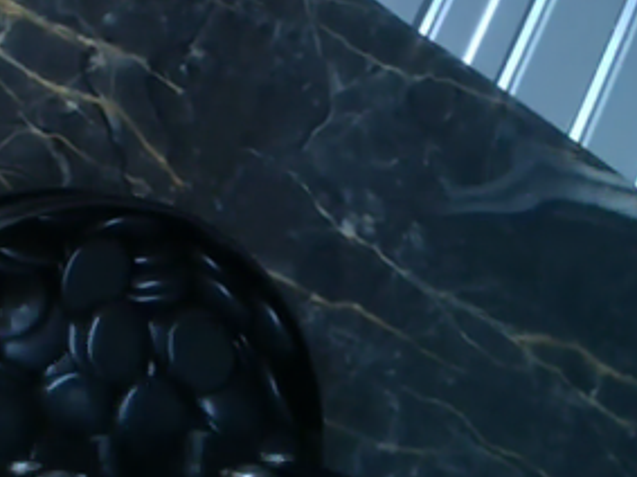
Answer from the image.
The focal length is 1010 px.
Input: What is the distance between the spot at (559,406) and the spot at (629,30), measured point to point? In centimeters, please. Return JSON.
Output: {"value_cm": 15}
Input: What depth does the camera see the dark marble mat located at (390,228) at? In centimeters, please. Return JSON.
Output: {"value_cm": 35}
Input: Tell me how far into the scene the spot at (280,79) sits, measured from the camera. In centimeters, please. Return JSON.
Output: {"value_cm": 32}
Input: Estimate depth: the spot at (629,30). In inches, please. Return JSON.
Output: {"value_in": 16}
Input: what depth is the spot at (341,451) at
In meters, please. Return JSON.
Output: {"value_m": 0.35}
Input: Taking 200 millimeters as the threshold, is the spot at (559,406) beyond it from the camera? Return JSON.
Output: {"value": true}
